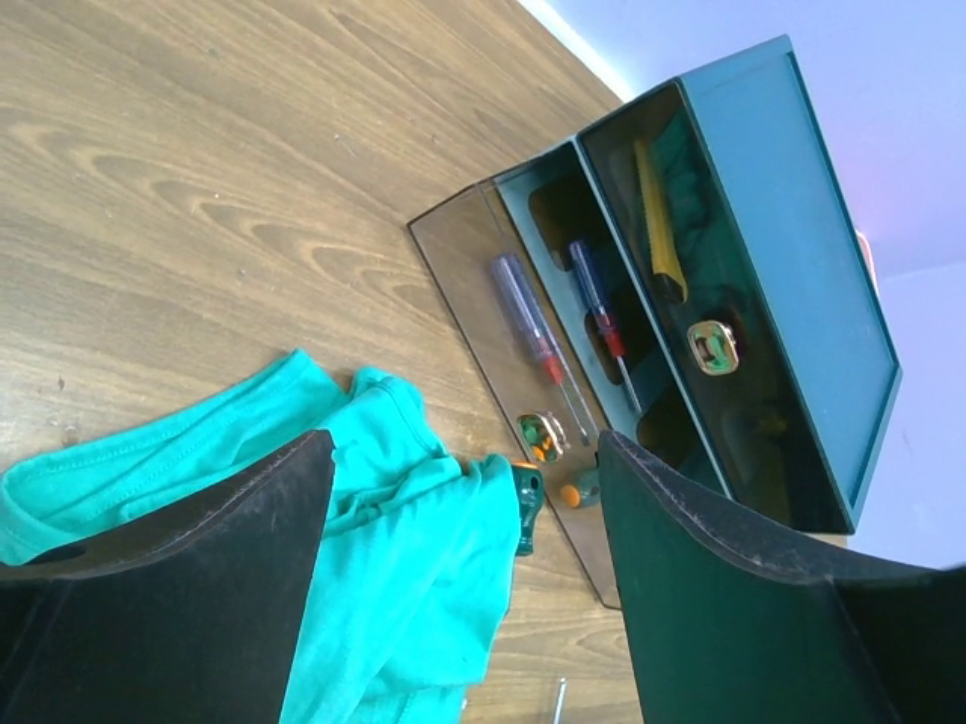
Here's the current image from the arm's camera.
Counting only the direction the gripper points, the red-and-blue screwdriver seen at 595,297 is ahead of the jaw tips by 28.9 cm.
Measured at the fingertips, my distance to the green cloth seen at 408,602 is 16.4 cm.
The lateral offset of the red-and-blue screwdriver seen at 595,297 from the gripper fingertips is 9.9 cm right.
